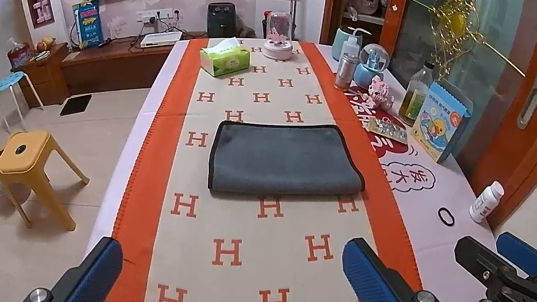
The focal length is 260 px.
The green tissue box at x=225, y=60 width?
Options: 2.9 in | 6.2 in
6.2 in
Which is the far one, the black hem at x=278, y=125 or the yellow stool at x=30, y=167?
Options: the yellow stool | the black hem
the yellow stool
the blue book at x=442, y=122 vs the green tissue box at x=225, y=60, which is further away
Options: the green tissue box | the blue book
the green tissue box
